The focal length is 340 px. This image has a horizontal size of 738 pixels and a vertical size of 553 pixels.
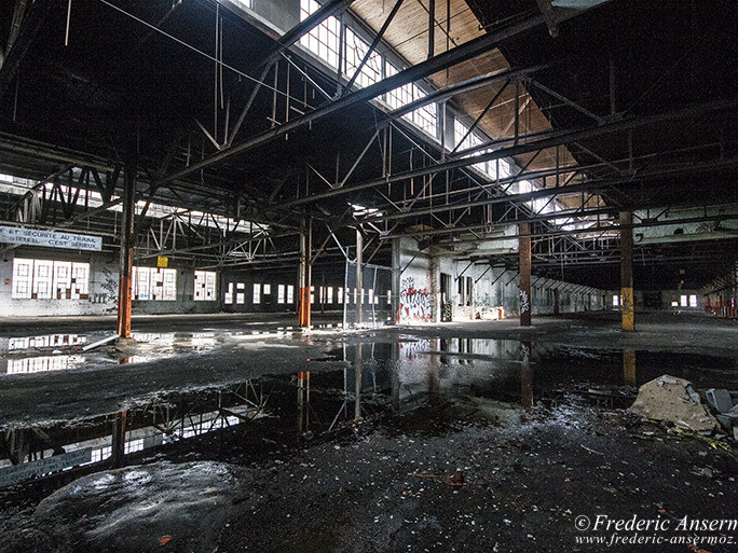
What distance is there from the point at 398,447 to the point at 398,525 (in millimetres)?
1250

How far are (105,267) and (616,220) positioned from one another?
119 feet

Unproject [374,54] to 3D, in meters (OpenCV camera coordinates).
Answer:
(0.16, -7.27, 11.20)

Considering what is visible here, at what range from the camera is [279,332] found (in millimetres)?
15117

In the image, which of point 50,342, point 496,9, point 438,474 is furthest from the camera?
point 50,342

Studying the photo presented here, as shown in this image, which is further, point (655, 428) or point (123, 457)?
point (655, 428)

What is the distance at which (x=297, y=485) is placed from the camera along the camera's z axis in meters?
2.73

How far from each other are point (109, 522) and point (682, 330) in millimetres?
26370

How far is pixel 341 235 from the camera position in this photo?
22961mm

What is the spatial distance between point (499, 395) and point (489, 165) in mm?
15265

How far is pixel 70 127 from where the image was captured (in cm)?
967

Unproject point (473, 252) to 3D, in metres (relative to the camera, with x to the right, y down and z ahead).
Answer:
(7.38, -1.69, 24.80)

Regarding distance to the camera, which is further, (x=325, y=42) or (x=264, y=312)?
(x=264, y=312)

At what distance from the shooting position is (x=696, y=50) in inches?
275

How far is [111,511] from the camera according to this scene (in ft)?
7.56

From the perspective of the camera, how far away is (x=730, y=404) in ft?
14.8

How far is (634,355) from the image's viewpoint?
10240 mm

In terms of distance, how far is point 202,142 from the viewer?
10.8 metres

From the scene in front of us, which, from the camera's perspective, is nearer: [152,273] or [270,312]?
[152,273]

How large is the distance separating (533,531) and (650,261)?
131ft

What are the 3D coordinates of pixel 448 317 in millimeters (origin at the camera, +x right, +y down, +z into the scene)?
(5836, 3069, 25736)

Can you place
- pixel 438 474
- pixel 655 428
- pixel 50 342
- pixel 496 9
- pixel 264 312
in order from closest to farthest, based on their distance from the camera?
pixel 438 474
pixel 655 428
pixel 496 9
pixel 50 342
pixel 264 312

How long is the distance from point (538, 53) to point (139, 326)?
20.5 metres
